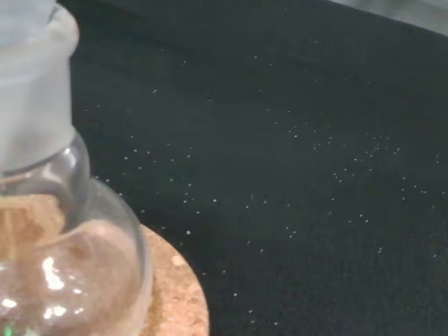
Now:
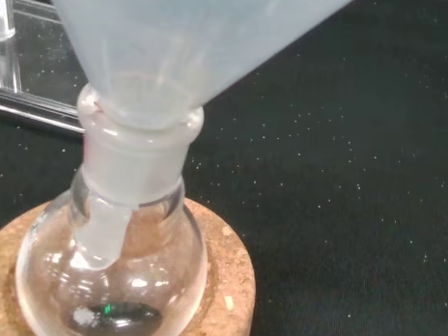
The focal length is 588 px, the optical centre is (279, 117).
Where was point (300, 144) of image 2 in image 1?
[144, 172]
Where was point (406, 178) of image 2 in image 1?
[265, 219]
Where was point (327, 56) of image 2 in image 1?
[200, 93]
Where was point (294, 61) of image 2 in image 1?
[161, 92]
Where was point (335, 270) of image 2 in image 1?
hidden
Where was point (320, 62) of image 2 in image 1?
[190, 97]
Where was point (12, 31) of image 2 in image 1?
out of view
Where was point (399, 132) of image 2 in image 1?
[265, 173]
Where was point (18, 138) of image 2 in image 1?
out of view
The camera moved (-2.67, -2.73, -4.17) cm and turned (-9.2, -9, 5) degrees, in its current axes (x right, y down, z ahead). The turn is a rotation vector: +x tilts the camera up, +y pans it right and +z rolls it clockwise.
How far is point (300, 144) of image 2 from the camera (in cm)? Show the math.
In image 1: (144, 172)
Lens distortion: small
With the camera's turn undone = (144, 172) rotated by (9.2, 9, -5) degrees = (240, 84)
Parallax in x = 240 - 300 = -60 px
Pixels from centre = 240 - 279 = -39 px
Depth = (focal length * move right - pixels from centre * move ahead) / parallax = (588 * (-2.67) - (-39) * (-4.17)) / (-60) = (-1569.96 - 162.63) / (-60) = -1732.59 / (-60) = 28.9 cm
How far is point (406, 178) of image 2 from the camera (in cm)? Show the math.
In image 1: (265, 219)
Lens distortion: small
With the camera's turn undone = (265, 219) rotated by (9.2, 9, -5) degrees = (362, 121)
Parallax in y = 121 - 178 = -57 px
Pixels from centre = 121 - 117 = 4 px
Depth = (focal length * move down - pixels from centre * move ahead) / parallax = (588 * (-2.73) - 4 * (-4.17)) / (-57) = (-1605.24 - (-16.68)) / (-57) = -1588.56 / (-57) = 27.9 cm
